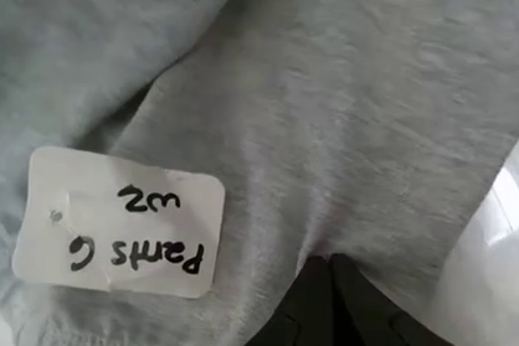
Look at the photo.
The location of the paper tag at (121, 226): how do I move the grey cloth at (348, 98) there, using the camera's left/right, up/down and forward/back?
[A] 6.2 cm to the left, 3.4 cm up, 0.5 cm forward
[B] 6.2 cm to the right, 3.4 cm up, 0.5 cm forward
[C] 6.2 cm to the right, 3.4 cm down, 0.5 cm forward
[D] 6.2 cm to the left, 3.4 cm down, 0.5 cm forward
D
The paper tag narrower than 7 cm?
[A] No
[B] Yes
B
